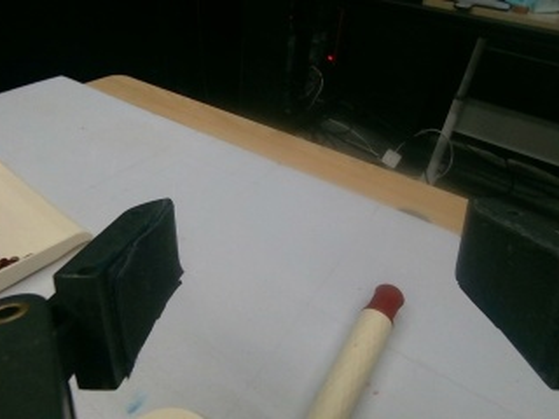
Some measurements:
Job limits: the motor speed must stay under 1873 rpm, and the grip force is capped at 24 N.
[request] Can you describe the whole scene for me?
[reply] Two dark gripper fingers frame a table with a pale covering and a wooden edge, where a cream rod with a dark red end lies towards the bottom. At the left edge is part of a cream object with a few small dark red pieces on it. The background is dark, with a small red light, some cables and a grey metal frame.
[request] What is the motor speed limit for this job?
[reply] The motor speed must stay under 1873 rpm.
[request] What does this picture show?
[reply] It shows a robot gripper's view of a table with a pale covering, with a cream rod with a dark red end lying between the gripper's two fingers.
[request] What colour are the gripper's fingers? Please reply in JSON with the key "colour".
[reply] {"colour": "black"}
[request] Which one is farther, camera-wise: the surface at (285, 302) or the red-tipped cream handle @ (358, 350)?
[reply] The surface at (285, 302).
